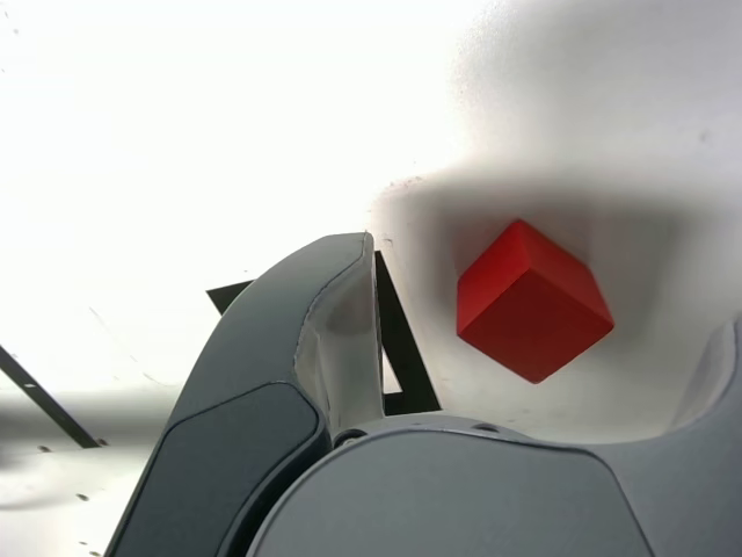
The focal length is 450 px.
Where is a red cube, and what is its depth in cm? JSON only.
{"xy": [533, 299], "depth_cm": 15.8}
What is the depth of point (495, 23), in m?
0.148
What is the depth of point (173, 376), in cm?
28.0
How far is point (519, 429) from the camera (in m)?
0.253
